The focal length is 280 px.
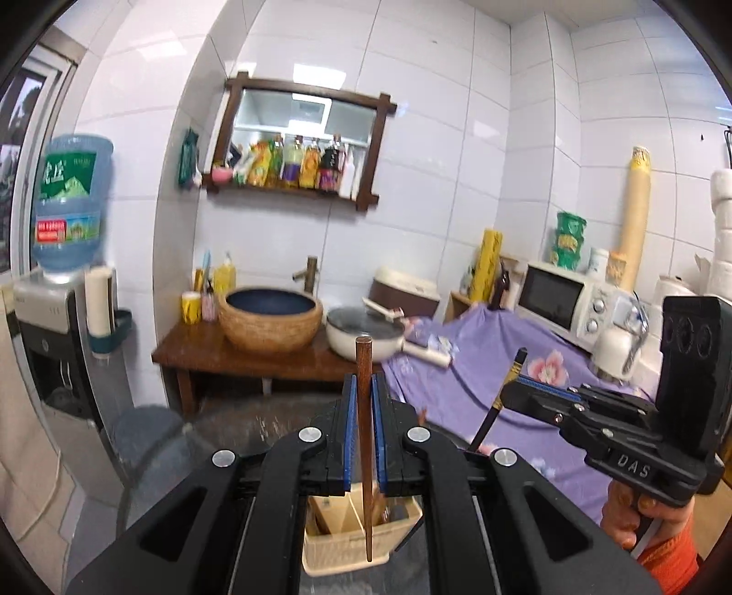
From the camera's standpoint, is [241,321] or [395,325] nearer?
[241,321]

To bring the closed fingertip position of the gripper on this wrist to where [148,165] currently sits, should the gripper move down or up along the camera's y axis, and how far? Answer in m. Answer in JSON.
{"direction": "up", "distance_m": 0.470}

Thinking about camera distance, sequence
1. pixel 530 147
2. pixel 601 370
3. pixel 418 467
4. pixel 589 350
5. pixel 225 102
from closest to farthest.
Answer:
pixel 418 467 < pixel 601 370 < pixel 589 350 < pixel 225 102 < pixel 530 147

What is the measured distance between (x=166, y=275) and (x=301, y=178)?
641 mm

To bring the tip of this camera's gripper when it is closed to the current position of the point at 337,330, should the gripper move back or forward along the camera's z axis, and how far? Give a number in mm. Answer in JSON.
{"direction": "forward", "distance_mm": 789}

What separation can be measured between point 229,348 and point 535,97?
6.227 ft

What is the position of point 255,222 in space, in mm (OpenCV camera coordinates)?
(-473, -369, 1107)

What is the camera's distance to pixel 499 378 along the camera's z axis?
3.019ft

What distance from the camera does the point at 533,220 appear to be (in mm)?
1131

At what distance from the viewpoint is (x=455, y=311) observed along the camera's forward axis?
1440 millimetres

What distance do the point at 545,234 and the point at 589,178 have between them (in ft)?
1.546

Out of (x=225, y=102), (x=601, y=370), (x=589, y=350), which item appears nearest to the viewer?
(x=601, y=370)

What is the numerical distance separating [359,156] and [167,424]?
4.366ft

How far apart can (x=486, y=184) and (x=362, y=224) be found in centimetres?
74.0

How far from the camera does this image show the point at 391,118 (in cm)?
109.9

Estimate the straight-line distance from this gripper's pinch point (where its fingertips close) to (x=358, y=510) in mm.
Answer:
290

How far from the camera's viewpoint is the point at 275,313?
109.3 centimetres

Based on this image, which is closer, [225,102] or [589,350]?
[589,350]

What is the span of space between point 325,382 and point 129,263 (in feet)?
2.608

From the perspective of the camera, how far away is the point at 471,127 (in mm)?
1194

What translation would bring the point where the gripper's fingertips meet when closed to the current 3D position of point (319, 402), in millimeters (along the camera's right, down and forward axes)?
(-123, 215, 584)

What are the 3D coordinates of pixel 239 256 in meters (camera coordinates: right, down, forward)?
(-0.555, -0.229, 1.129)

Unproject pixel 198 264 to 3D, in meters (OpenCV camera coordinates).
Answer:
(-0.743, -0.194, 1.084)

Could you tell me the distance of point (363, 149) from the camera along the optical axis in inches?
44.27

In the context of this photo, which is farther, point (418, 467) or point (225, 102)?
point (225, 102)

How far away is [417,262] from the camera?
136.2 cm

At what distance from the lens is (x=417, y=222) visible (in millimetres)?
1295
